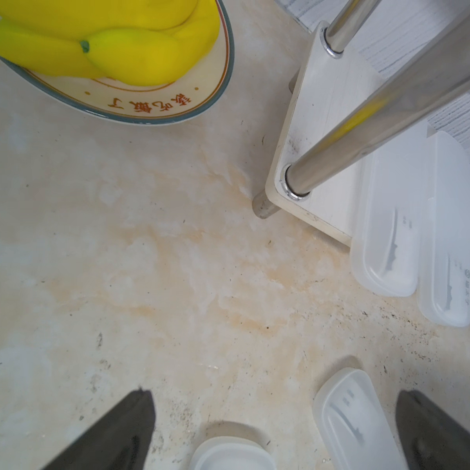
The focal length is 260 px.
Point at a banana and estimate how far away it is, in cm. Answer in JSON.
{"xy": [53, 56], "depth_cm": 16.5}
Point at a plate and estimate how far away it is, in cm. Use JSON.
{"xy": [170, 103], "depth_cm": 23.0}
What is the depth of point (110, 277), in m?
0.20
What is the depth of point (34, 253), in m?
0.18
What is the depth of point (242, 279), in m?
0.25
